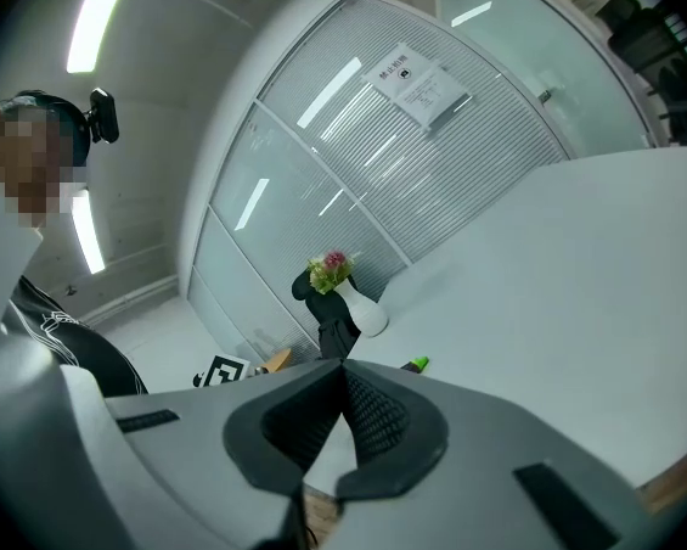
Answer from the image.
distance from camera to the green stem at <415, 363> (metres) ... 0.303
depth to the spot at pixel <303, 185> (metres) ... 1.136
depth to the spot at pixel <469, 355> (metres) ... 0.242
viewer distance to the spot at pixel <214, 123> (metres) ... 1.234
estimated depth of the spot at pixel <307, 357> (metres) ... 1.766
